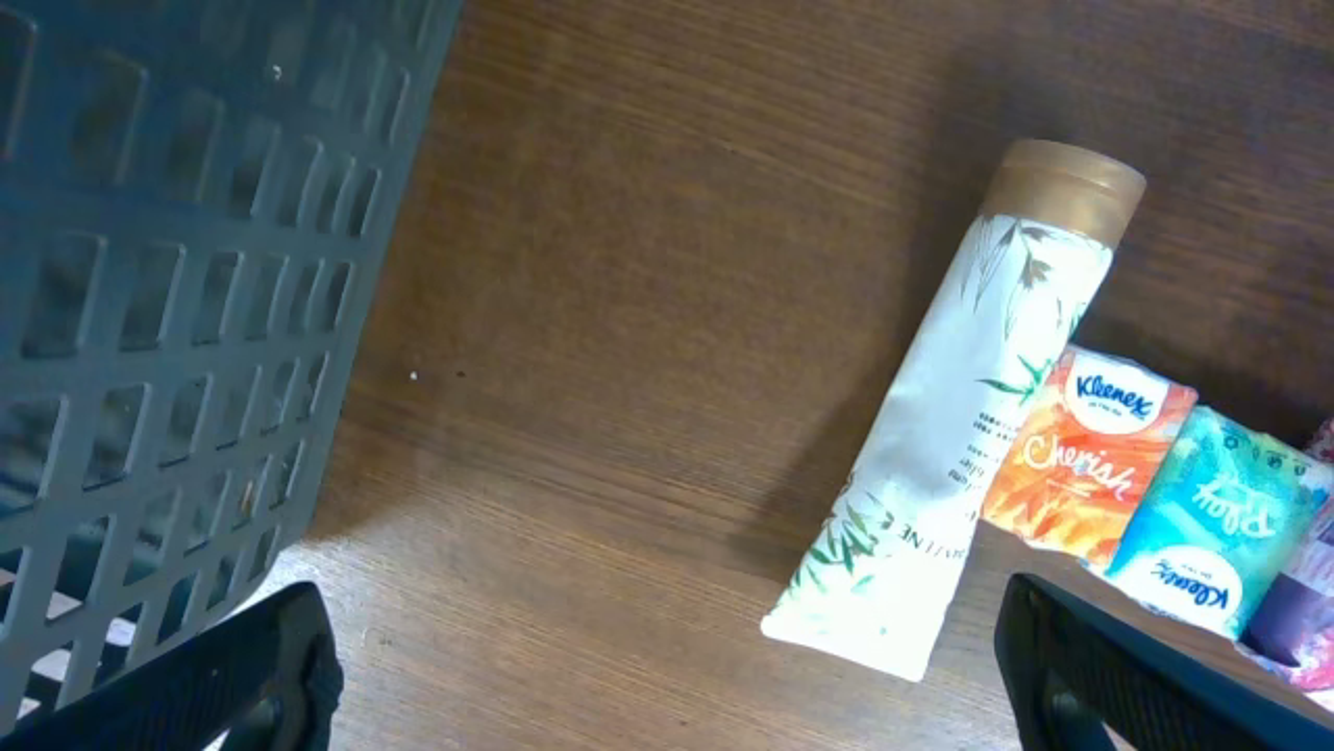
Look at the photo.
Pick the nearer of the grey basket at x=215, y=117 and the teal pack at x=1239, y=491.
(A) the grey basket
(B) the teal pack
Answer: (A) the grey basket
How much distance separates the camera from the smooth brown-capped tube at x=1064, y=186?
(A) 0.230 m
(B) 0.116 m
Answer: (A) 0.230 m
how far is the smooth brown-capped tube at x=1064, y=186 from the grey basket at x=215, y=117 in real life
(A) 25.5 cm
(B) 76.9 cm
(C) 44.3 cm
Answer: (A) 25.5 cm
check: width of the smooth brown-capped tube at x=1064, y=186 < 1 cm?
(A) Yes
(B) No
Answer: (B) No
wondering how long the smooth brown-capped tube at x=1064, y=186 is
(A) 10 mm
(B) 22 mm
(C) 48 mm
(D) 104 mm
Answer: (C) 48 mm
